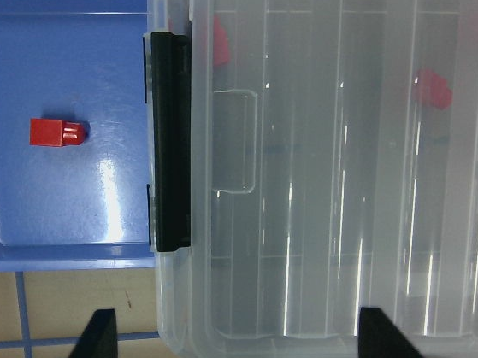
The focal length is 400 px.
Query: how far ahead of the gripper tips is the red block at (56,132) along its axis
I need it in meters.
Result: 0.304 m
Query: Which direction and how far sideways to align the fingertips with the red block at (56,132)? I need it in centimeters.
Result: Left: 18.9 cm
